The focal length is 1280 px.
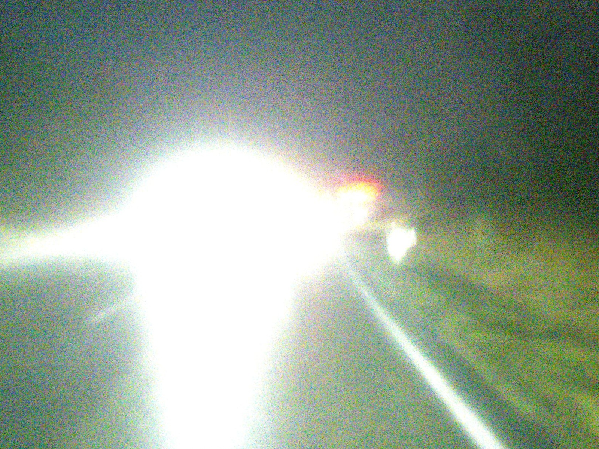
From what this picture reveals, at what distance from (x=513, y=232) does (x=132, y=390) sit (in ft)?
65.4

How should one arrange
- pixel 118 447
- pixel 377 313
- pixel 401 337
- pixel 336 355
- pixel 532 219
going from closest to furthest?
pixel 118 447
pixel 336 355
pixel 401 337
pixel 377 313
pixel 532 219

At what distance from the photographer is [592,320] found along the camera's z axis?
17.0m

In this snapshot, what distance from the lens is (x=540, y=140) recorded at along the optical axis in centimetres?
2844

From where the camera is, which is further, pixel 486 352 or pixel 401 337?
pixel 401 337

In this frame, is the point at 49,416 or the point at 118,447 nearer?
the point at 118,447

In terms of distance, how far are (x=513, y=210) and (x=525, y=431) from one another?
19.1 m

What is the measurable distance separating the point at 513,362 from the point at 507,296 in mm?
8469

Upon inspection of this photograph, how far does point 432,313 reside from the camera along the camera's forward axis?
56.2ft

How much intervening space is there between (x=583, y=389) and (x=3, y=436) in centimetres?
467

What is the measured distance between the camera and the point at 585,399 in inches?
387

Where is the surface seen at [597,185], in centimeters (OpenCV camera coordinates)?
(472, -62, 2035)

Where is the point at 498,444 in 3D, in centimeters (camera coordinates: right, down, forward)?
(127, 139, 818)

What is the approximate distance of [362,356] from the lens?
12.4 m

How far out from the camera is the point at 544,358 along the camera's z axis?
41.8ft

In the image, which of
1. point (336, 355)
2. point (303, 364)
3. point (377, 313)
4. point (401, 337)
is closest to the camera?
point (303, 364)

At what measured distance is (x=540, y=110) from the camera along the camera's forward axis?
90.4 ft

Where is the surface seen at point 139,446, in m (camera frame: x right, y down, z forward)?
(-1.01, 1.39, 8.06)

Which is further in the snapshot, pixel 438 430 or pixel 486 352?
pixel 486 352

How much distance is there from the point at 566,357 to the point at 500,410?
362cm

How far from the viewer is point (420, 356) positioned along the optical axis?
12962 mm

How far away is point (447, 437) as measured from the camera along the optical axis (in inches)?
332

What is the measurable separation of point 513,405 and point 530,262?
1749cm
